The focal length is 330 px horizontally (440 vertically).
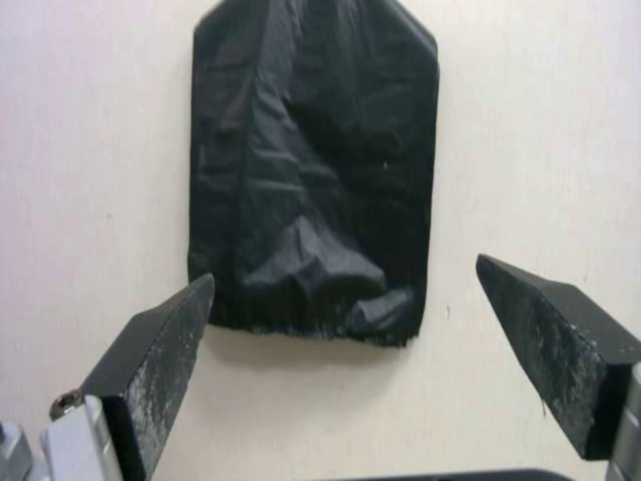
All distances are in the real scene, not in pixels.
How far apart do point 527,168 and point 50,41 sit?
66.9 centimetres

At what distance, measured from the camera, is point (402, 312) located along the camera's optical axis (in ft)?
1.313

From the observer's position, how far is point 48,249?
0.514 metres

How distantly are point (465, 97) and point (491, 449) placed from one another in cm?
34.3

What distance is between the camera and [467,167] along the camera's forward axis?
397 mm

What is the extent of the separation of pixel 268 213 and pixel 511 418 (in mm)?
368

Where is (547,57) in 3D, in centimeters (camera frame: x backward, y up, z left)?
(-37.0, 15.8, -26.0)

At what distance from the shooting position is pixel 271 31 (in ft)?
1.257

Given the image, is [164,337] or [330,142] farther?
[330,142]

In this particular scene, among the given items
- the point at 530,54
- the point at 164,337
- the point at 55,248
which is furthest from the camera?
the point at 55,248

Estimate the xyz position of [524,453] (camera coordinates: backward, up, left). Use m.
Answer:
(-0.422, -0.208, -0.267)

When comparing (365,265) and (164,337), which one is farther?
(365,265)

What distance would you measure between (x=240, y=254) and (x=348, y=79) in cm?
19.8

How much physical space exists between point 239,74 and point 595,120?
1.357 feet

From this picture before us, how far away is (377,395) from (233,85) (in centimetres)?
35.6

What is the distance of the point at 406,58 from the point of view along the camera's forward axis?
36.5 centimetres

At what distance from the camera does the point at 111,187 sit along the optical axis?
0.481m

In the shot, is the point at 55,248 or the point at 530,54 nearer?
the point at 530,54

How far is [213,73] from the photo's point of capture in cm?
39.9

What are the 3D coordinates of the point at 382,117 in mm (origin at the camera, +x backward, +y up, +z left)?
(-375, 107, -71)

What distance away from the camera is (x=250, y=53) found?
388mm

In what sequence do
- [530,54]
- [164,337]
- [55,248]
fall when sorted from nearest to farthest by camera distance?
[164,337], [530,54], [55,248]

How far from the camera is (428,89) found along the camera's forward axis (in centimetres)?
36.7
